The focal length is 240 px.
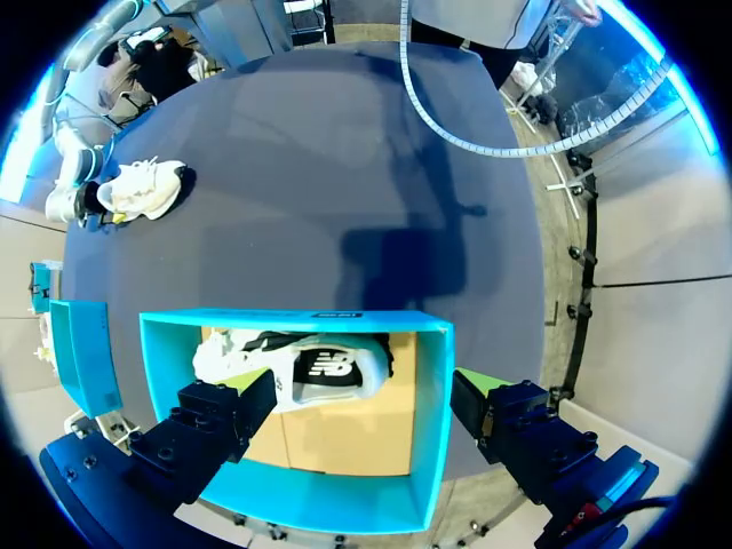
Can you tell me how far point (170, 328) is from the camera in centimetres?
26.9

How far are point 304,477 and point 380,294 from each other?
343 mm

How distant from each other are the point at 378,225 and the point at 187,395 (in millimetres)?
324

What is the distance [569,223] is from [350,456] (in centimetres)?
168.6

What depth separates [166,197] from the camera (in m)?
0.33

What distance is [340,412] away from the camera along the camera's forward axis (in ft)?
1.08

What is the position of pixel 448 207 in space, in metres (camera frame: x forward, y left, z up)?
(0.349, -0.132, 0.112)

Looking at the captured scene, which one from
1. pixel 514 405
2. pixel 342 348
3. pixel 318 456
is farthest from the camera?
pixel 318 456

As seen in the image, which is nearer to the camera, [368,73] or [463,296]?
[463,296]

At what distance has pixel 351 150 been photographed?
360mm

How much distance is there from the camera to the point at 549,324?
1.08 meters

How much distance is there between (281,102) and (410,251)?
0.40 m

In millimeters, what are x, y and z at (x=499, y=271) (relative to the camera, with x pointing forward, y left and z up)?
(340, -213, 13)

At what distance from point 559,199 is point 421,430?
162.4cm

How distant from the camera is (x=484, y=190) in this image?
0.35m

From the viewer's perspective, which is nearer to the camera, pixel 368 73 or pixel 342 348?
pixel 342 348

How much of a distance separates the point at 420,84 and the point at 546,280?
124.8 cm

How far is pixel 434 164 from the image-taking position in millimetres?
354

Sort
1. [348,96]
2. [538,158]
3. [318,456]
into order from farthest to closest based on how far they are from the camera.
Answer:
1. [538,158]
2. [348,96]
3. [318,456]

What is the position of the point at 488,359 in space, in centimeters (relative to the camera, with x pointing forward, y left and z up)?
(33.2, -19.7, -12.6)

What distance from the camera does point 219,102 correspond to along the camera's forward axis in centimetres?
38.2

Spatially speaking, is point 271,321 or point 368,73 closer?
point 271,321

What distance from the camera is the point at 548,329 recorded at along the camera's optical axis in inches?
42.64
